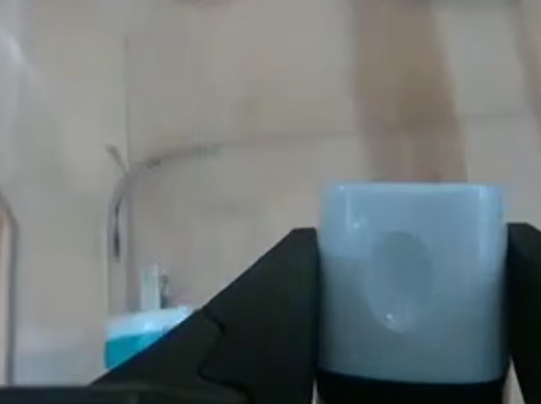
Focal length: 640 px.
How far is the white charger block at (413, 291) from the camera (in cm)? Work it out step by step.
Actual size ≈ 2.8 cm
Opposite edges: (413, 185), (413, 383)
Apparent size = 383 - 185 = 198 px
Depth = focal length · actual size / apparent size = 640 · 2.8 / 198 = 9.1 cm
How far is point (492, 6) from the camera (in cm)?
30.0
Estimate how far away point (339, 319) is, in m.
0.094
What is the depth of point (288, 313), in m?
0.075
